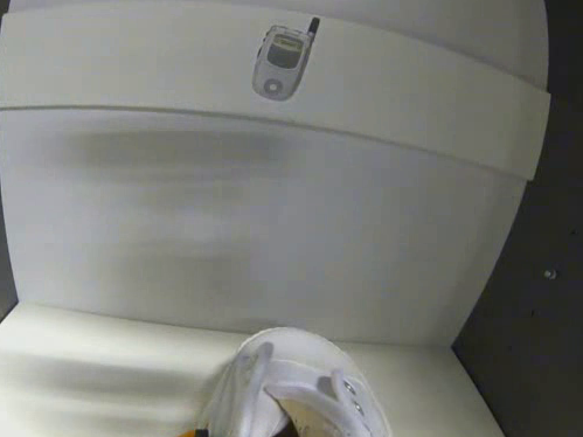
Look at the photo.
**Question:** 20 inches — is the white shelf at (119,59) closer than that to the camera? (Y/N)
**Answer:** Y

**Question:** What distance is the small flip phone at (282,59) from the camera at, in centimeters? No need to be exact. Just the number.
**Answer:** 18

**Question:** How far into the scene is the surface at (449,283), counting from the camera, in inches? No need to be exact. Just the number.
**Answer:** 9

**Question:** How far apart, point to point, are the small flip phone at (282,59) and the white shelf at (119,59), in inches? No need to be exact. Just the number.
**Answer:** 3

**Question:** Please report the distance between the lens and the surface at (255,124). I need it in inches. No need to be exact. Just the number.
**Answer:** 7

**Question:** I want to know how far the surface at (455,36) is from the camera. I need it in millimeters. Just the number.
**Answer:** 179

